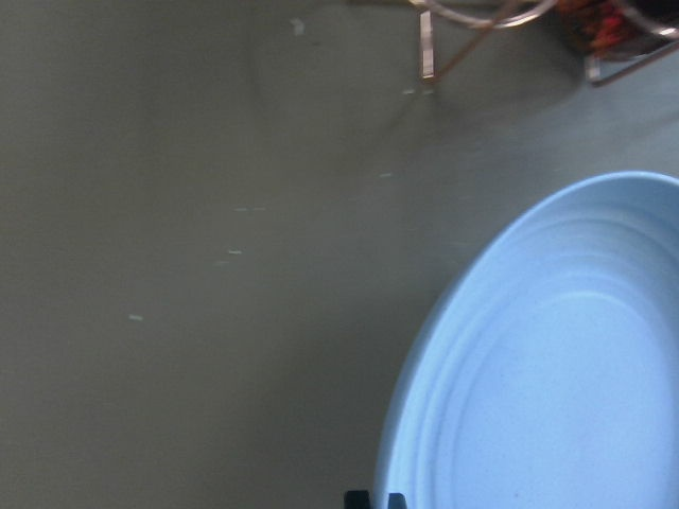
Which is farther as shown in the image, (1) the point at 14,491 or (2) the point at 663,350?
(2) the point at 663,350

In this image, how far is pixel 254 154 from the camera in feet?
0.718

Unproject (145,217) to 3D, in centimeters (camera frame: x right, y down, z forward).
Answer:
(-8.3, -1.7, 21.2)

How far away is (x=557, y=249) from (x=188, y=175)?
0.514 ft

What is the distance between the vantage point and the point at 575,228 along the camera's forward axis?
0.195m

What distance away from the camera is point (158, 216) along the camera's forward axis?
0.212 meters

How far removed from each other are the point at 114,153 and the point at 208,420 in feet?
0.398

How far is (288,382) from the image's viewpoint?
21.8cm

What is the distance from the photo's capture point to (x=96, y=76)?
21.0 cm

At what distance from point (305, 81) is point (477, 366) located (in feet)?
0.470

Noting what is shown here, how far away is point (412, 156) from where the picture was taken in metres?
0.229

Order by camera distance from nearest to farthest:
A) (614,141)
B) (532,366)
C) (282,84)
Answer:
1. (532,366)
2. (282,84)
3. (614,141)

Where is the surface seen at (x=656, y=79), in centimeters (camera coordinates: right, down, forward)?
(15.8, -8.9, 24.6)

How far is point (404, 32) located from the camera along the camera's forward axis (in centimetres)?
22.9

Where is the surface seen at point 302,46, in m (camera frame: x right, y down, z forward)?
(-0.017, -0.095, 0.223)

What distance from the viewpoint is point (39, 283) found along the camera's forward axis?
20.5cm

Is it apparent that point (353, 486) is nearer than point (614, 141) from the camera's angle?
Yes

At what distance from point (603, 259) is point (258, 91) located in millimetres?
165

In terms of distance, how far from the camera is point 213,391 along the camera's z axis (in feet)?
0.699

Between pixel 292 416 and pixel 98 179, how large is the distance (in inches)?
5.18

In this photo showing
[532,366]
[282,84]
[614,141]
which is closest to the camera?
[532,366]

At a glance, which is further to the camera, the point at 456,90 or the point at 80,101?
the point at 456,90

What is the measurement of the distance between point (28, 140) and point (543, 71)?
0.234 m
